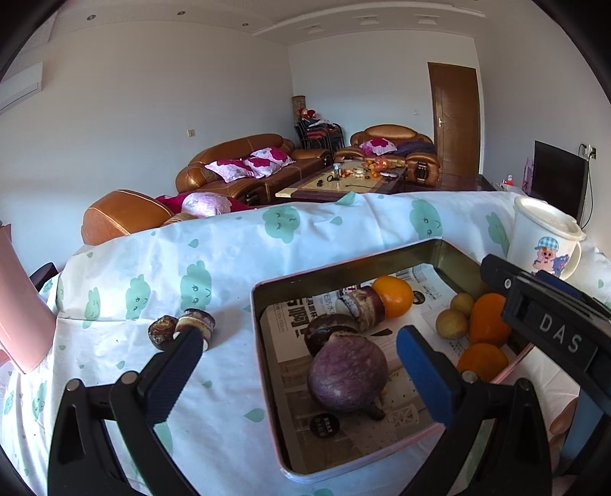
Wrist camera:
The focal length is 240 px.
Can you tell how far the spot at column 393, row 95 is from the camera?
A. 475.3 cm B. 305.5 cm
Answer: B
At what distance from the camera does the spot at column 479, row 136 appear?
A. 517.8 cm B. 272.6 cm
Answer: B
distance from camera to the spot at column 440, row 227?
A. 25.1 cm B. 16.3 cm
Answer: A
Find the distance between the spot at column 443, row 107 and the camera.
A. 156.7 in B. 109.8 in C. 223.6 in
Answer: B
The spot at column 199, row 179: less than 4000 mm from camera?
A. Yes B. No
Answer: A
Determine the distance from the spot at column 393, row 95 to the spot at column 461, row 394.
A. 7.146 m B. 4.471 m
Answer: B
